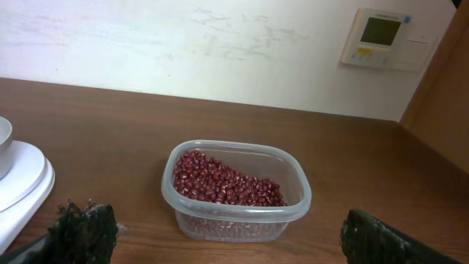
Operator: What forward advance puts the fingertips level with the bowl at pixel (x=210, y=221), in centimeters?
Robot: 11.3 cm
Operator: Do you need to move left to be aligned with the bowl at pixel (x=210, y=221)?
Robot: Yes
